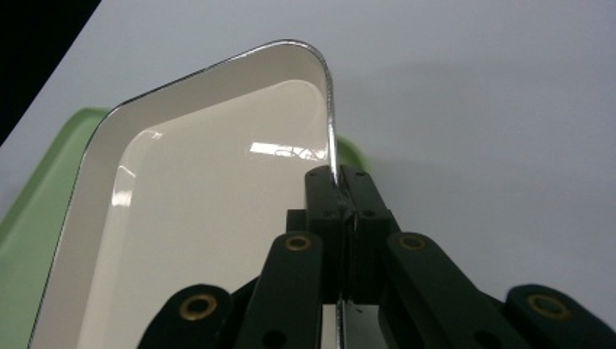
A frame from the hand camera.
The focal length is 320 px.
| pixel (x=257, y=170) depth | 0.146 m. |
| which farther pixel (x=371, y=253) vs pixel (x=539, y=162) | Pixel (x=539, y=162). |
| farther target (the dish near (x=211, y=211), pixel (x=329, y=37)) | Pixel (x=329, y=37). |
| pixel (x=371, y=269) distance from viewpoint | 0.076 m. |
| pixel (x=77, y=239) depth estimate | 0.170 m. |
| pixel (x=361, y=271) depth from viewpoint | 0.076 m. |
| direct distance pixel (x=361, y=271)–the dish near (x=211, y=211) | 0.096 m. |
